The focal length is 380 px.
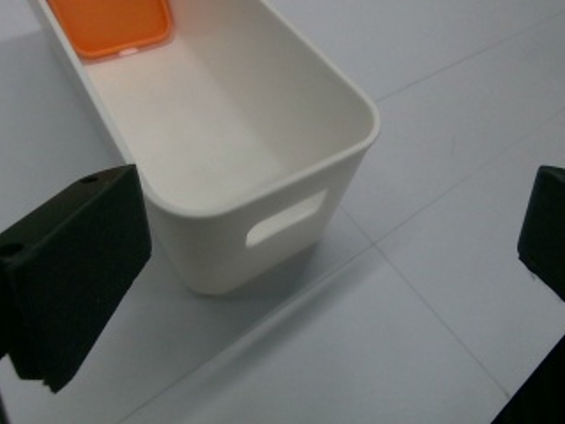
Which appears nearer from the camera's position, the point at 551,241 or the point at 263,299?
the point at 551,241

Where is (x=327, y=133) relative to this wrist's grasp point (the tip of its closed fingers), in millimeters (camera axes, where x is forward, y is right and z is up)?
(85, 11, 35)

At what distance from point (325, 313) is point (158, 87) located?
198mm

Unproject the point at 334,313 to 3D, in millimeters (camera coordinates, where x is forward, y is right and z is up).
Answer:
(206, 29, -55)

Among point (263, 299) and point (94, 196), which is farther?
point (263, 299)

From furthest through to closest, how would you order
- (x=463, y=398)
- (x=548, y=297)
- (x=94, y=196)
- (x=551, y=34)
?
(x=551, y=34), (x=548, y=297), (x=463, y=398), (x=94, y=196)

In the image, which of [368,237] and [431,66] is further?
[431,66]

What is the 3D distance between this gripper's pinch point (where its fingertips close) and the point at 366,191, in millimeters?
151

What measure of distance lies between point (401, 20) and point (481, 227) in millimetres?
230

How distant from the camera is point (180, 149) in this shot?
255mm

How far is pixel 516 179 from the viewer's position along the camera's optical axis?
270 millimetres

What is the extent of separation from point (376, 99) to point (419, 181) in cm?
8.1

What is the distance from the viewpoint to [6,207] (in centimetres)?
22.3

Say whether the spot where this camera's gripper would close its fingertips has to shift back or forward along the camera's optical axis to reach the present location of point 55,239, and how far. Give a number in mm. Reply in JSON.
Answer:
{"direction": "back", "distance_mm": 43}

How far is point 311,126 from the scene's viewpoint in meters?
0.203

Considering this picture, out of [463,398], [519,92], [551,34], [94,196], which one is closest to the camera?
[94,196]

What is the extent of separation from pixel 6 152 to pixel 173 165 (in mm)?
98

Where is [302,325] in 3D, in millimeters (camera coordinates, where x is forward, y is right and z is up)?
(202, 11, -60)

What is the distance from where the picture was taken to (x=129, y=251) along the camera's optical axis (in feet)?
0.277

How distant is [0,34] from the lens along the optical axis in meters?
0.297

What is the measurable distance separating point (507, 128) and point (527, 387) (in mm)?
199

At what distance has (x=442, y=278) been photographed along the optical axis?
0.732ft

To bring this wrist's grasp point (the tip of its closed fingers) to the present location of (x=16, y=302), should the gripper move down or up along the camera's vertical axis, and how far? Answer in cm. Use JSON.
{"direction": "down", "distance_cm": 1.8}

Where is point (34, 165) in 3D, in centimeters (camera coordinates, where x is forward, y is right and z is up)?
(23.9, -14.8, 2.8)

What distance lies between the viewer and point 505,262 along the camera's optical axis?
0.233 m

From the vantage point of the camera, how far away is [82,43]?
28.4 centimetres

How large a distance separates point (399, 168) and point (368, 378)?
0.467 ft
